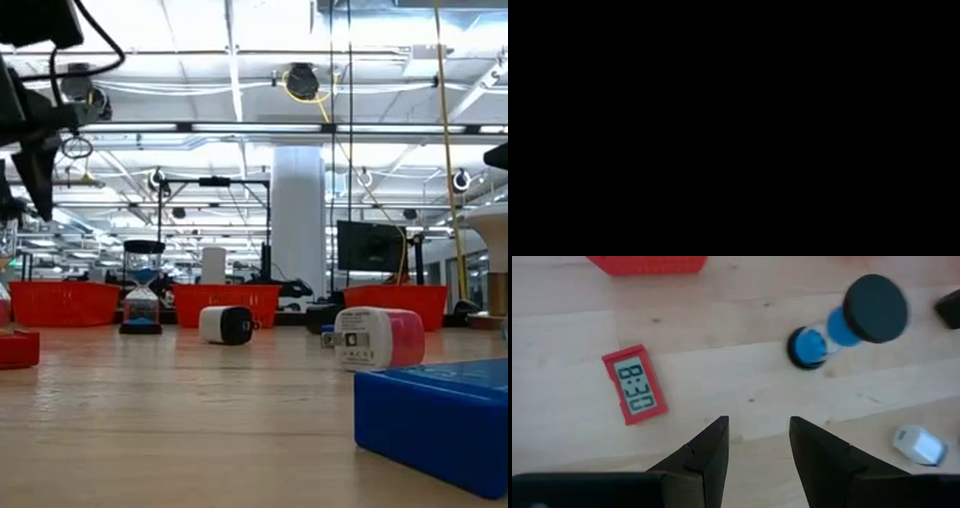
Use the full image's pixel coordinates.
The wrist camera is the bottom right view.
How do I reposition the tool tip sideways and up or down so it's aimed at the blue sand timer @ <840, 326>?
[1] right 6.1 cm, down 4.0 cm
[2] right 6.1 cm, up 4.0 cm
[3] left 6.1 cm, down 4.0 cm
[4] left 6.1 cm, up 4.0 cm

2

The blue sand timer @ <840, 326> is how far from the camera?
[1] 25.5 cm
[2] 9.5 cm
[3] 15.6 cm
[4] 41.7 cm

3

